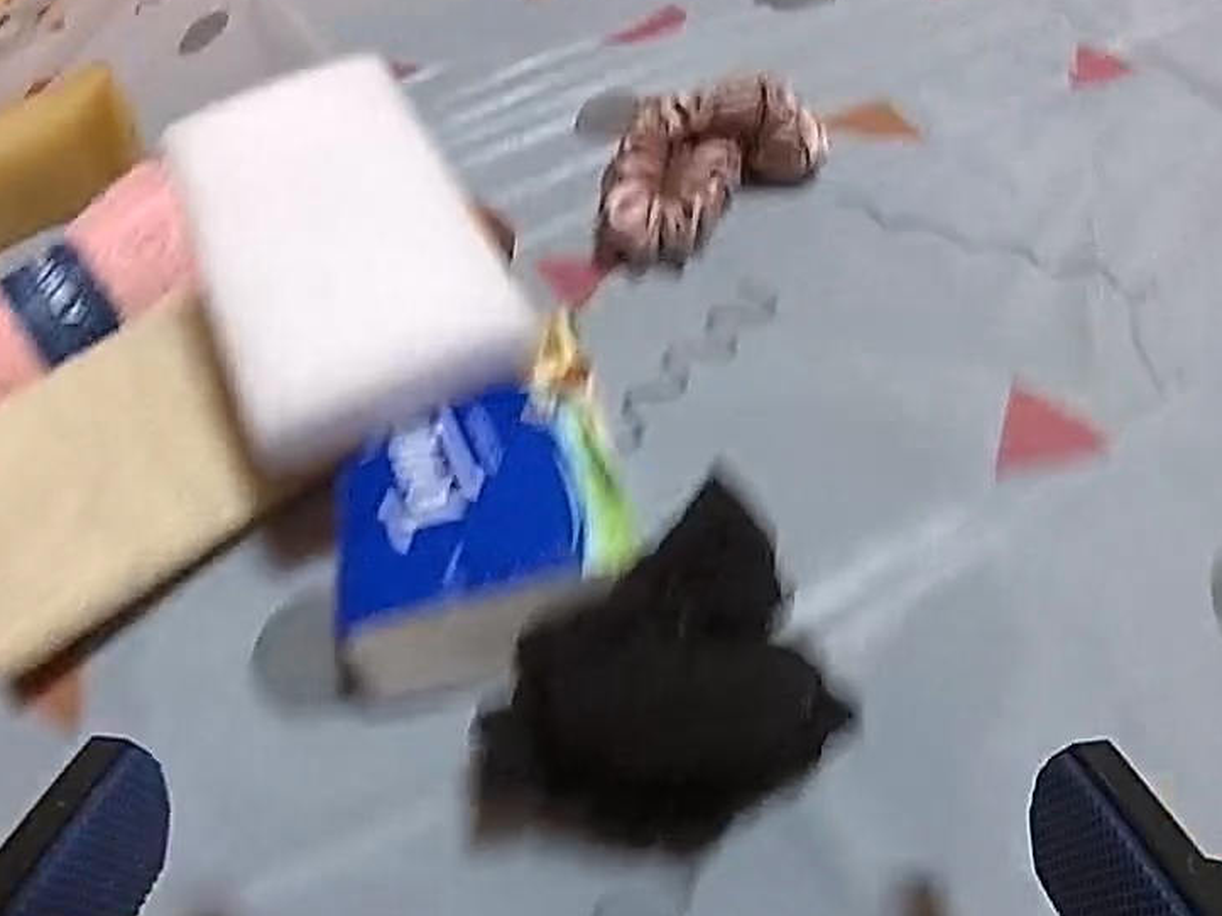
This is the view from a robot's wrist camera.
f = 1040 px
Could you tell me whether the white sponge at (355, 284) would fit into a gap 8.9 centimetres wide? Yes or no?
yes
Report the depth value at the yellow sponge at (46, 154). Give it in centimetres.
34.6
